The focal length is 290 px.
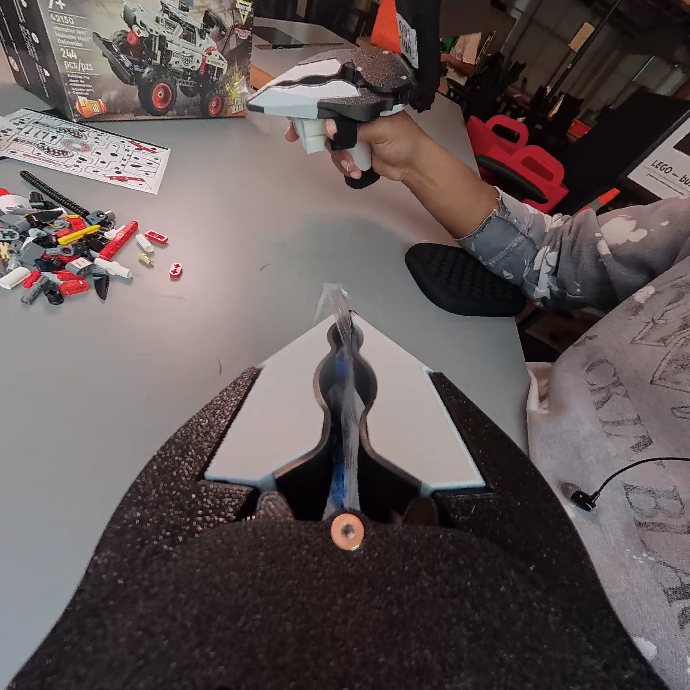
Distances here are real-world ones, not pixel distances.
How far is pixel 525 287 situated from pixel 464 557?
1.475 ft

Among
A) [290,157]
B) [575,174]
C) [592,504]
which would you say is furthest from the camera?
[575,174]

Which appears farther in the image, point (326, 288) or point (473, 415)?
point (326, 288)

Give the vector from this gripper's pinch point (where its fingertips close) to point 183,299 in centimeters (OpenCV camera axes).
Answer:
(-13.1, -2.2, 8.2)

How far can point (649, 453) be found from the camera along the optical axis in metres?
0.209

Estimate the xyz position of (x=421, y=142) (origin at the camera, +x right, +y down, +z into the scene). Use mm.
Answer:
(89, -234, 334)

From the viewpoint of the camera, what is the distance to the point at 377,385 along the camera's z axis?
9.1 cm

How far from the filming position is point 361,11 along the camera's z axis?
241.6cm

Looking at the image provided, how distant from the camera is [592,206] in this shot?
37.57 inches

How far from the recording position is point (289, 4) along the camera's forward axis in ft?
10.443

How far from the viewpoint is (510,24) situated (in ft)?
14.837

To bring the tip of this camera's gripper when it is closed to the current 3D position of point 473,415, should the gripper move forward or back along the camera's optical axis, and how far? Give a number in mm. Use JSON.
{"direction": "back", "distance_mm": 72}

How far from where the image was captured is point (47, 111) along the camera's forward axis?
1.028 feet

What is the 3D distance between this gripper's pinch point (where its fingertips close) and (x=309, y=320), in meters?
0.123

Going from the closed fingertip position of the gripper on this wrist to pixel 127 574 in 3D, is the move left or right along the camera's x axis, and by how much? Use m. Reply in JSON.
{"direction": "left", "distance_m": 0.037}

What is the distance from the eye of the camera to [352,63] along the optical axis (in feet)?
0.942

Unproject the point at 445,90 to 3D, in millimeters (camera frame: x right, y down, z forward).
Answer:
(742, -1879, 2139)

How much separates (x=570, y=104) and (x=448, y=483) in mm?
5201

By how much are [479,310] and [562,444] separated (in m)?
0.178

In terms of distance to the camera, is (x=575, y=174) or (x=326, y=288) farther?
(x=575, y=174)

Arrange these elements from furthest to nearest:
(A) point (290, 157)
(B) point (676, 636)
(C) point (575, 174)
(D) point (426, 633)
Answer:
(C) point (575, 174) → (A) point (290, 157) → (B) point (676, 636) → (D) point (426, 633)

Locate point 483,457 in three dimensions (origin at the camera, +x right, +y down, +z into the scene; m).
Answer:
(0.033, 0.027, 0.069)

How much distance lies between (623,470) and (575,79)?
664.3cm

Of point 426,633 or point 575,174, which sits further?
point 575,174

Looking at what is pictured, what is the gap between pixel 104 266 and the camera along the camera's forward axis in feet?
0.719

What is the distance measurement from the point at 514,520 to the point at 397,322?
26.3cm

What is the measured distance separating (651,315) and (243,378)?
346mm
